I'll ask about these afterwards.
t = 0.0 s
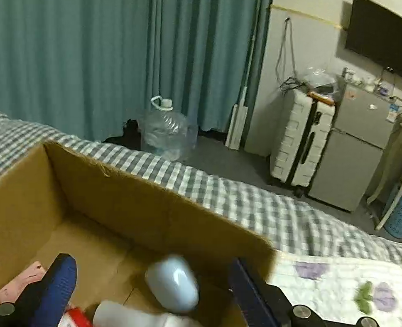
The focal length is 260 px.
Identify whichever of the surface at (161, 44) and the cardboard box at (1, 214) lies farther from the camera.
the surface at (161, 44)

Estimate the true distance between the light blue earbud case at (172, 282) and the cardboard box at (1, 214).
16.6 cm

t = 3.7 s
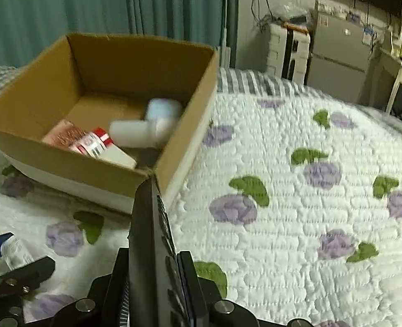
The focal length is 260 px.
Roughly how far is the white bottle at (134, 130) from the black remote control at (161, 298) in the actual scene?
25.5 cm

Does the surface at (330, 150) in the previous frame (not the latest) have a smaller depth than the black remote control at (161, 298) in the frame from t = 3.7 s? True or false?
false

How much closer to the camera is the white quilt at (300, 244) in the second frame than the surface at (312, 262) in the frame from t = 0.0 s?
4.7 cm

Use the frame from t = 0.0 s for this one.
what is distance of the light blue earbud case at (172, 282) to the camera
20.6 cm

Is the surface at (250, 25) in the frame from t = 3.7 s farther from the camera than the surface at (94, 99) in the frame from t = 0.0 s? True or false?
true

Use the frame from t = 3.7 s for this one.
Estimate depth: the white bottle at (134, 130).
29.3 cm

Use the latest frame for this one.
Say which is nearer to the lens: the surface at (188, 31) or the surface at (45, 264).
the surface at (45, 264)

